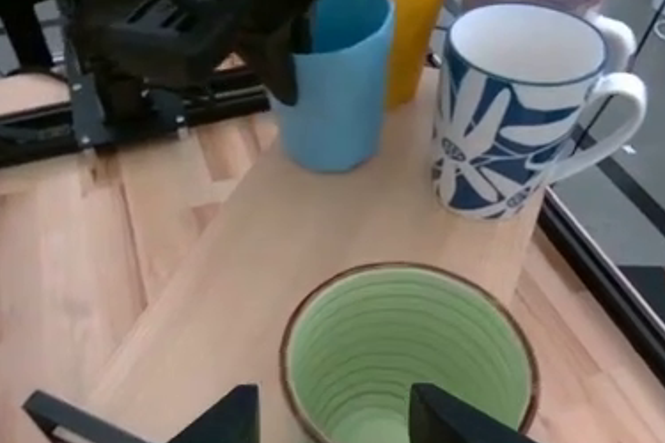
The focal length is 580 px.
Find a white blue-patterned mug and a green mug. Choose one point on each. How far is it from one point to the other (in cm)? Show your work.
White blue-patterned mug: at (529, 54), depth ≈ 31.0 cm
Green mug: at (399, 326), depth ≈ 23.7 cm
Gap in the image plane ≈ 16.8 cm
Depth gap = 31.0 − 23.7 = 7.3 cm
Total distance = √(gap in the image plane² + depth gap²) = √(16.8² + 7.3²) = 18.3 cm
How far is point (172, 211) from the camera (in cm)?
60.2
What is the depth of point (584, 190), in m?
1.883
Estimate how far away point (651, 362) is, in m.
0.479
